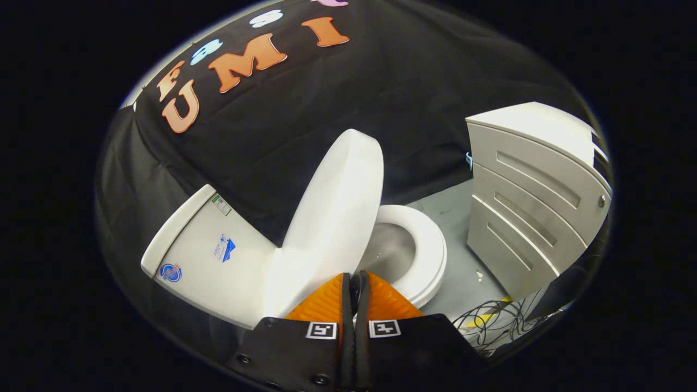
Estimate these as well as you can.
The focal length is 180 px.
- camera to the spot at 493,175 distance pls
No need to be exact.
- around 34 cm
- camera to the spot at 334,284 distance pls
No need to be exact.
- around 12 cm
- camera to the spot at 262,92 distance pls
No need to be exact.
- around 65 cm
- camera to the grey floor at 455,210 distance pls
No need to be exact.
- around 96 cm
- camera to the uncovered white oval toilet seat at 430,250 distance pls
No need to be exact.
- around 33 cm
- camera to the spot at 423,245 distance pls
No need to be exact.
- around 34 cm
